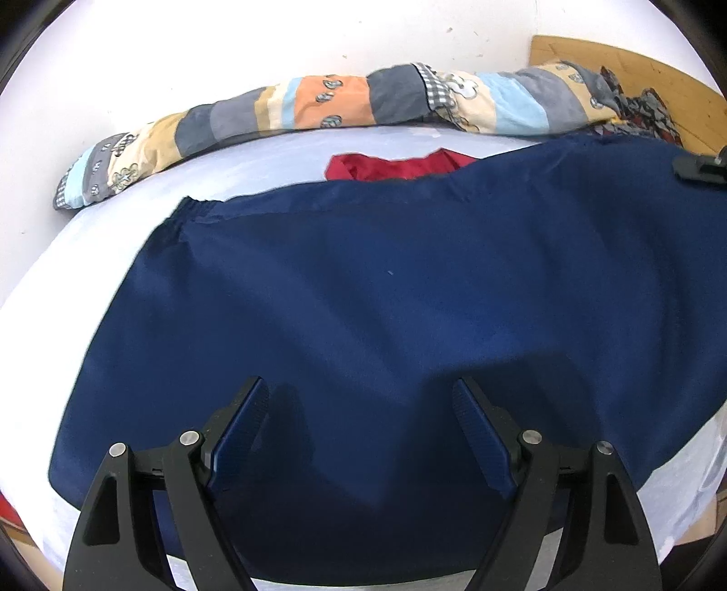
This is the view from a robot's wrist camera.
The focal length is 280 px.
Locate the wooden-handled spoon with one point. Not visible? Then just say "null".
null
At which pixel can you see the navy garment, and how far away, in millimetres? Not visible? Then just say "null".
[386, 318], 137 millimeters
Find the bed and give the pixel. Not visible? Then just say "null".
[282, 159]
Depth-wise, which is further back, the point at [405, 516] or the point at [565, 267]?
the point at [565, 267]
Along the viewing direction, how far away is the patchwork bolster at pixel [318, 109]? Roughly is fine. Not visible? Then just say "null".
about 496 millimeters
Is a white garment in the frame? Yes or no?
no
